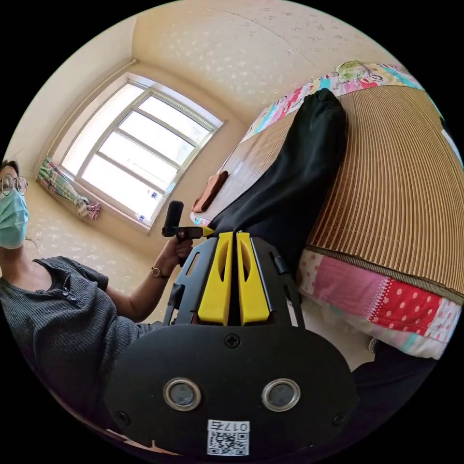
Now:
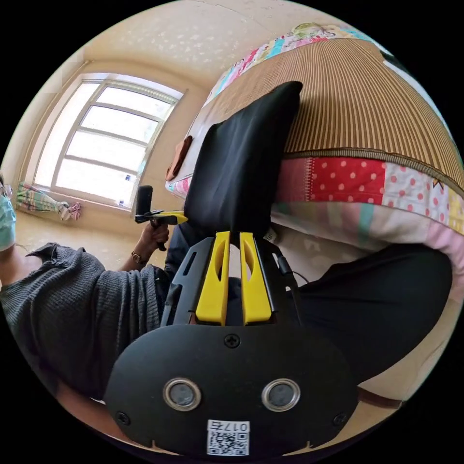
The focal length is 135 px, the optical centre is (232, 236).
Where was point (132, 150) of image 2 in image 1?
[163, 167]
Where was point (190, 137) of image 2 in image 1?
[225, 173]
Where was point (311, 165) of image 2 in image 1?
[386, 286]
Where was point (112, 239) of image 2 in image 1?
[124, 252]
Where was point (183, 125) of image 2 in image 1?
[219, 157]
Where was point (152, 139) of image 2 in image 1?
[186, 163]
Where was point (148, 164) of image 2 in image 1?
[177, 186]
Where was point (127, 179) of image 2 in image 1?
[153, 196]
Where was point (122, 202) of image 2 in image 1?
[142, 218]
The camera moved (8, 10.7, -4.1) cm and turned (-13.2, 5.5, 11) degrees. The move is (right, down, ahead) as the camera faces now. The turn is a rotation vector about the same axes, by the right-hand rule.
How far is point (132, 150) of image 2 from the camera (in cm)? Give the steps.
Same point in image 1: (163, 167)
Lens distortion: too large to triangulate
Estimated depth: about 123.0 cm
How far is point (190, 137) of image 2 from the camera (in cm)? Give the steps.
Same point in image 1: (225, 173)
Lens distortion: too large to triangulate
Estimated depth: about 79.7 cm
